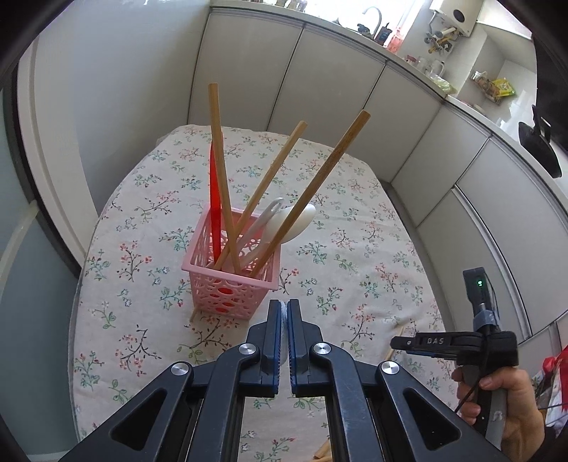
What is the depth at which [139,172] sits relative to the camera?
30.5 centimetres

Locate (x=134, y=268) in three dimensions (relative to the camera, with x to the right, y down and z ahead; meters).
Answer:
(-0.192, 0.024, 0.229)

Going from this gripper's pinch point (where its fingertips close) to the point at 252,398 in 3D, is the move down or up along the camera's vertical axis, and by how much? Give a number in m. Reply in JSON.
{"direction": "down", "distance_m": 0.125}

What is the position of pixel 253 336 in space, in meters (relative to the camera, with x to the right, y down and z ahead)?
(-0.014, 0.037, 0.089)

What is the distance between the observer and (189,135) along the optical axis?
0.441m

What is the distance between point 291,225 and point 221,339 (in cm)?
15.0

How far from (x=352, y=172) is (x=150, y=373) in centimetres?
61.5

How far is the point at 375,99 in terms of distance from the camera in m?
0.801

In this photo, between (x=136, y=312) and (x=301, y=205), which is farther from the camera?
(x=136, y=312)

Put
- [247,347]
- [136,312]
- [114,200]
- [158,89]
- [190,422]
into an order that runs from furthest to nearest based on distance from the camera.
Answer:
[158,89], [114,200], [136,312], [247,347], [190,422]

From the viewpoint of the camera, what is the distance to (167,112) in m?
0.603

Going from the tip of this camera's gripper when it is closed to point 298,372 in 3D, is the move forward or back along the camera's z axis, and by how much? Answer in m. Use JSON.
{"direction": "back", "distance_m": 0.063}

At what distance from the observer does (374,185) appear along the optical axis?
561 millimetres

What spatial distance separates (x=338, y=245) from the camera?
1.213ft

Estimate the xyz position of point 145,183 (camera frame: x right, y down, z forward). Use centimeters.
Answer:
(-23.7, -11.2, 30.5)

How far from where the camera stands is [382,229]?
0.452m

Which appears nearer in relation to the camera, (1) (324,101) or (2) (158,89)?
(2) (158,89)

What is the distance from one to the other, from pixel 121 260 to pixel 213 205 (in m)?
0.159

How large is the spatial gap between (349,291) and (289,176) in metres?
0.277

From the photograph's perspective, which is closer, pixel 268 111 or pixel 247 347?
pixel 247 347

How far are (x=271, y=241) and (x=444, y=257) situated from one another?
95.0 centimetres

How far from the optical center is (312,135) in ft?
3.218

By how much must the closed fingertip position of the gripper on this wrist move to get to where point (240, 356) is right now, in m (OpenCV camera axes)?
(-0.016, 0.003, -0.060)

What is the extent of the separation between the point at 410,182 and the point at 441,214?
0.308 m

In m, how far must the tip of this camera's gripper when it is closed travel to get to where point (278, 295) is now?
0.152

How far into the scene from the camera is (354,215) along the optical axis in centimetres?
44.7

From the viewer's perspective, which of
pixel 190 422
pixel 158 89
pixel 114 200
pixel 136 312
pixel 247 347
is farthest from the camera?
pixel 158 89
